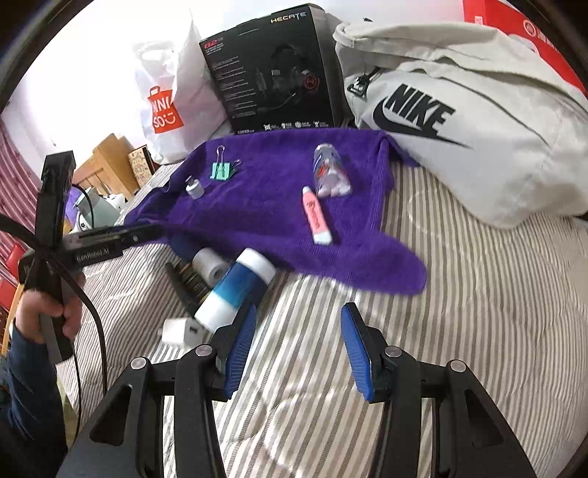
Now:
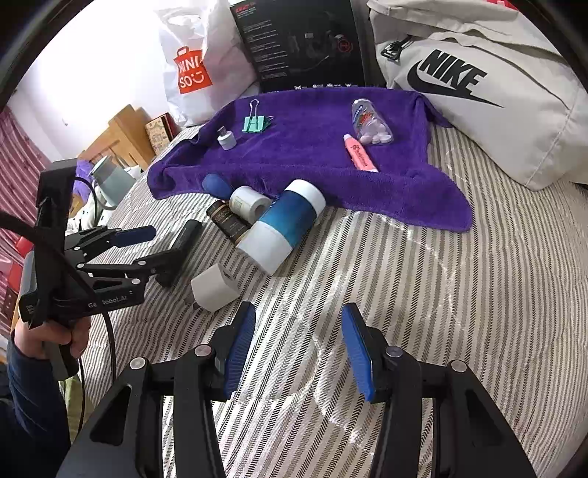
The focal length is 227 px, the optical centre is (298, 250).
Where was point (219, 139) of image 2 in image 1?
[188, 189]
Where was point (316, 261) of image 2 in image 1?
[266, 328]
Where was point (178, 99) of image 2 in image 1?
[153, 138]
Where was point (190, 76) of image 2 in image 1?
[162, 116]
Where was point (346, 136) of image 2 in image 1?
[305, 189]
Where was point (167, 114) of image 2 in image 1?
[147, 147]
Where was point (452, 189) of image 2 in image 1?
[401, 255]
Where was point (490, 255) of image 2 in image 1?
[443, 316]
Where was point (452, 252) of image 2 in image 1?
[400, 316]
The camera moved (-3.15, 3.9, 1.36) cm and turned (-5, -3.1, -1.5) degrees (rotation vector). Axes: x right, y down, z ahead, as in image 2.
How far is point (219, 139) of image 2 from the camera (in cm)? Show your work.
Match in image 1: (188, 189)
Lens distortion: too large to triangulate
Depth by eye ≈ 28.2 cm
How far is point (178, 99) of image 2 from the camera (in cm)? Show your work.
Match in image 1: (153, 138)
Lens distortion: too large to triangulate
Depth by eye ≈ 36.0 cm
